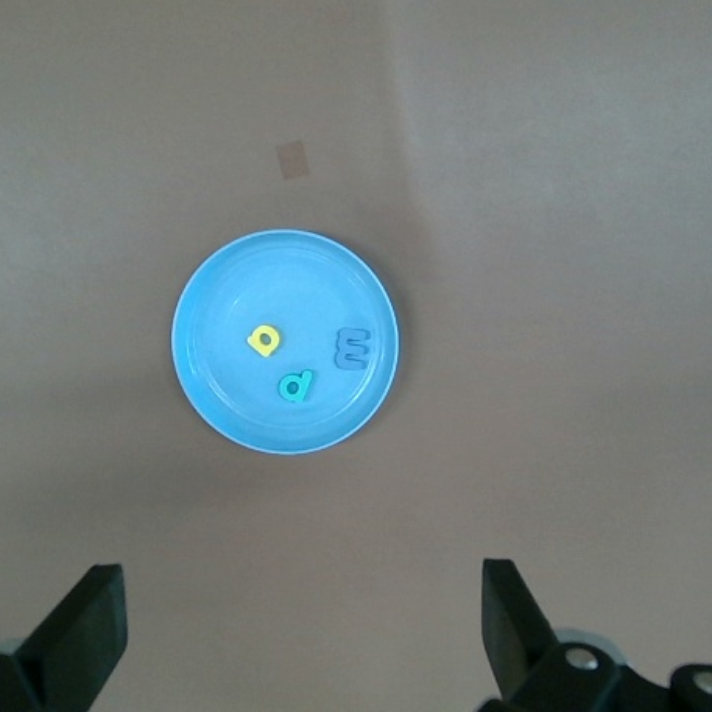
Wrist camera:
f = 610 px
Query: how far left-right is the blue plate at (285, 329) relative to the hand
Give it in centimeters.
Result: Left: 4.3 centimeters.
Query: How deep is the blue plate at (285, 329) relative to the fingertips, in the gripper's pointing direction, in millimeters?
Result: 384 millimeters.
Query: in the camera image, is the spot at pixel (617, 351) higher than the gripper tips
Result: Yes.
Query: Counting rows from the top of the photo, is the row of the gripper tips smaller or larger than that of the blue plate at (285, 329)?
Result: Larger.
